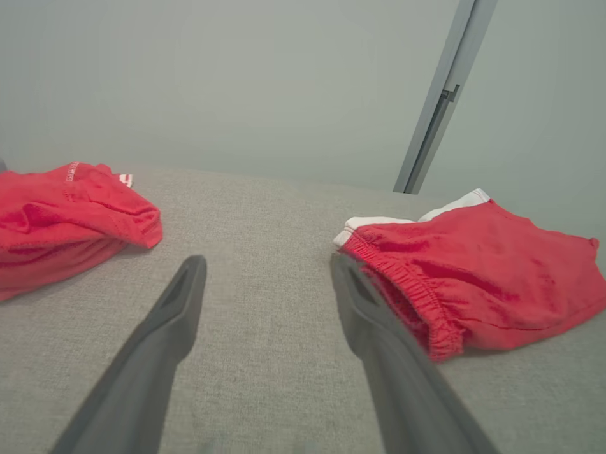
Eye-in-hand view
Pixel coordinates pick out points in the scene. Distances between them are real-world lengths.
As the crow flies, the spot at pixel (x=302, y=142) to the spot at pixel (x=327, y=431) is 0.619m.
Depth-wise, of the spot at pixel (x=164, y=207) and the spot at pixel (x=302, y=142), the nearer is the spot at pixel (x=164, y=207).
Of the spot at pixel (x=144, y=243) and the spot at pixel (x=367, y=25), the shallower in depth is the spot at pixel (x=144, y=243).
Looking through the camera, the spot at pixel (x=327, y=431) is about 0.168m away.
From the lens, the spot at pixel (x=220, y=108) is about 0.653m away.
The depth of the spot at pixel (x=137, y=212) is 0.284m.
